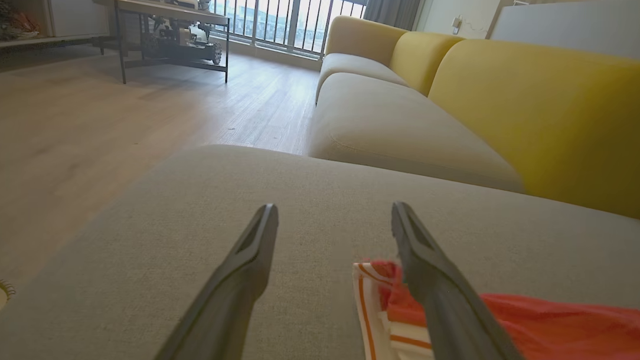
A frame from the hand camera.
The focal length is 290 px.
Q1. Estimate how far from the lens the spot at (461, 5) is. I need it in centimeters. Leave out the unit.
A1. 216.2

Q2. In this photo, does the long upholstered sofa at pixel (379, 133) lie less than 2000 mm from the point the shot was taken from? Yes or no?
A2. yes

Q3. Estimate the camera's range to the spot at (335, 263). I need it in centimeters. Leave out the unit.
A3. 27.4

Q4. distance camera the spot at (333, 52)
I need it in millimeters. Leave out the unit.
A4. 2852

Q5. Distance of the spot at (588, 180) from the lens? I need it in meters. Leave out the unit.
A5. 0.657

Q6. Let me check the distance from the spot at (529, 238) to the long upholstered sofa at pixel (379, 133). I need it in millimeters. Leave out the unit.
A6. 438

